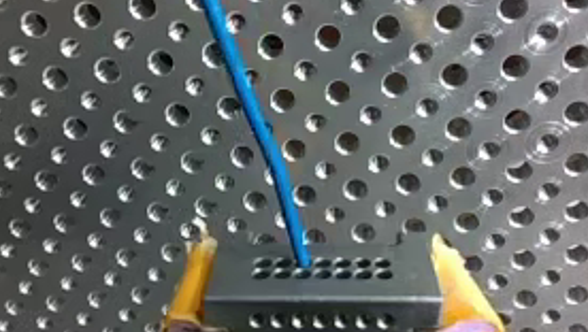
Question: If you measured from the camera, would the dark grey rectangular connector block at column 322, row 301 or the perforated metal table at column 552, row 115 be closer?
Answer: the dark grey rectangular connector block

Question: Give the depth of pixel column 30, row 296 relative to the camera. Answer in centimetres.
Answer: around 28.8 centimetres

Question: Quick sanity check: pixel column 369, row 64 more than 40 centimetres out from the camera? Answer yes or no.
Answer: no

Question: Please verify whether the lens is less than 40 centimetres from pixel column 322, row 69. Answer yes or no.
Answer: yes

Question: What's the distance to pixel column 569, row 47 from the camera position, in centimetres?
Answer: around 21.1 centimetres

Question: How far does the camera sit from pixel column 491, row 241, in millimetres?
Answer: around 253 millimetres

